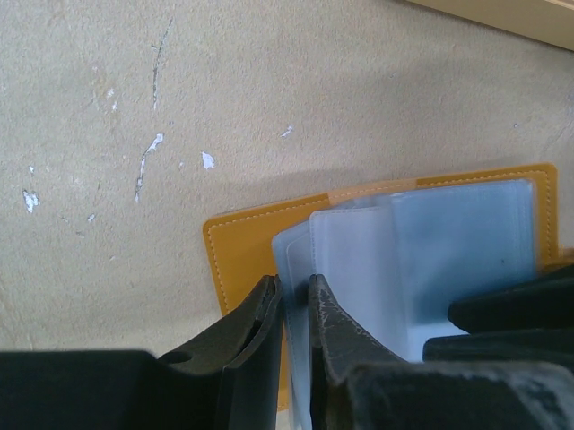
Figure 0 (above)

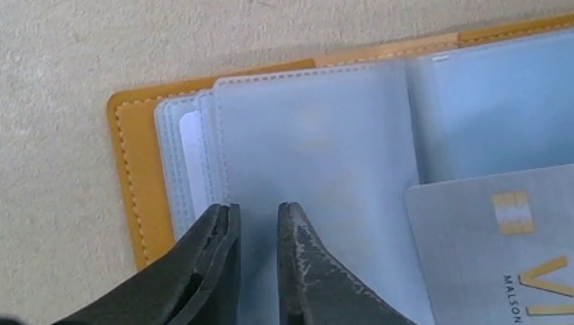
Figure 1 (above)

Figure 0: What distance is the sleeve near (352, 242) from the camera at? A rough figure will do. 168 millimeters
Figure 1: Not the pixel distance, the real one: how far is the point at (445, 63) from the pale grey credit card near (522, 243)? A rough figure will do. 51 millimeters
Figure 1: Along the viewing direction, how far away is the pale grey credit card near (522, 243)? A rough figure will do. 144 millimeters
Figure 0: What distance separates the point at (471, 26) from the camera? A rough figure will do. 175 millimeters
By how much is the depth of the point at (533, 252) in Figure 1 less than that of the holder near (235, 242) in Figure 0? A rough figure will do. 31 millimeters
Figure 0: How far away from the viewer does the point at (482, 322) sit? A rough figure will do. 162 millimeters
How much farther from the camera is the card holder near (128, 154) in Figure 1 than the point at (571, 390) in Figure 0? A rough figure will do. 130 millimeters
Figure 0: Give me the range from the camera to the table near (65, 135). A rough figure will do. 159 millimeters
